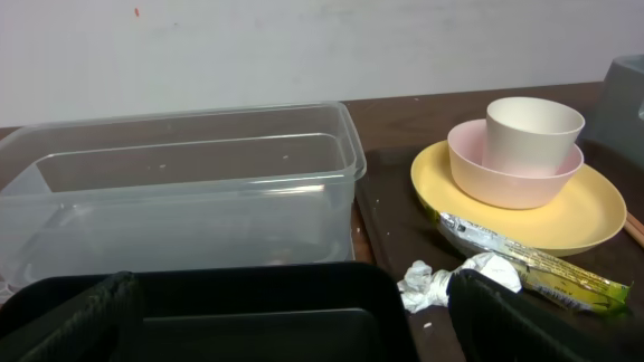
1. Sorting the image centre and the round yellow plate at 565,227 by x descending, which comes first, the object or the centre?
the object
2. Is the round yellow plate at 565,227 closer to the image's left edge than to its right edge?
no
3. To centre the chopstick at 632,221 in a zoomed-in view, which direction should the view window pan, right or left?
right
